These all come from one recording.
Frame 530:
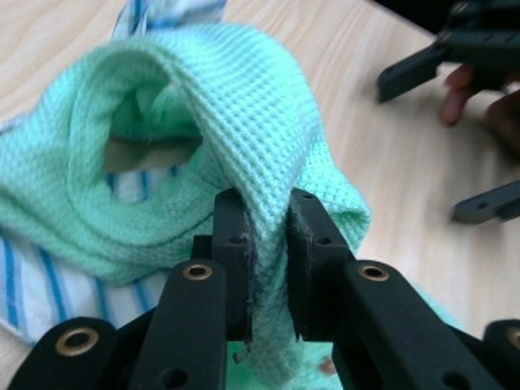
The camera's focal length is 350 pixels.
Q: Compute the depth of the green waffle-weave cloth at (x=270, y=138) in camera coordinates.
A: approximately 9.0 cm
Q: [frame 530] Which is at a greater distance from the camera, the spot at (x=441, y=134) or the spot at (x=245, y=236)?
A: the spot at (x=441, y=134)
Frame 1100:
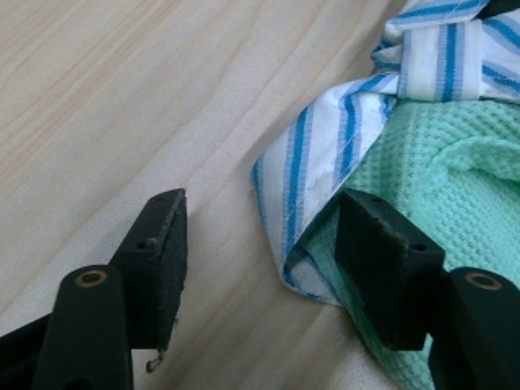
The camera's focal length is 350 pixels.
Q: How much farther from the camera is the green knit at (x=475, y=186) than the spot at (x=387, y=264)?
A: approximately 3.9 cm
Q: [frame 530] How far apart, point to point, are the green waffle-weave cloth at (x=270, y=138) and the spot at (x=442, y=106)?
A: approximately 22.0 cm
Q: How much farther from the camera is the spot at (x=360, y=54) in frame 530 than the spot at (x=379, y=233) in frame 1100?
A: 20.0 cm
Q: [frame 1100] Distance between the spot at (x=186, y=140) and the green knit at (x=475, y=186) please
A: approximately 9.3 cm
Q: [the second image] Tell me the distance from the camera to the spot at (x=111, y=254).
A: approximately 10.8 cm
